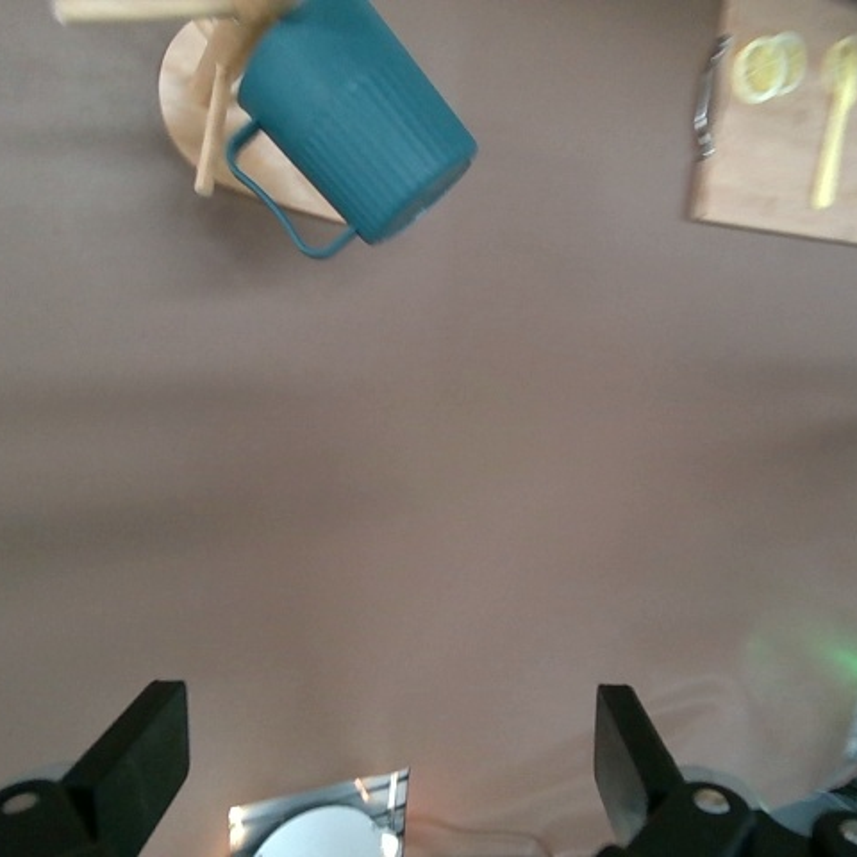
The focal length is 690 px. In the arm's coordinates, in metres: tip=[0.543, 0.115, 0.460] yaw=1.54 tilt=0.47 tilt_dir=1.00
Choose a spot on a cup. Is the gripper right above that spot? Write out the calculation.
Cup: pixel (332, 88)
Spot straight below the gripper: (200, 352)
Error right in the picture ~ 0.052 m
Error up in the picture ~ 0.164 m
Picture right, in the arm's axes = (cos(yaw), sin(yaw)) = (cos(1.54), sin(1.54)) = (0.031, 1.000)
Picture up, in the arm's axes = (-sin(yaw), cos(yaw)) = (-1.000, 0.031)
Move = error right * picture right + error up * picture up = 0.052 * (0.031, 1.000) + 0.164 * (-1.000, 0.031) = (-0.162, 0.057) m
Goal = tip + move = (0.543, 0.115) + (-0.162, 0.057) = (0.381, 0.172) m
Distance to move = sqrt((-0.162)**2 + 0.057**2) = 0.172 m
Lined up (within 0.02 m)? 0.172 >= 0.02, so no
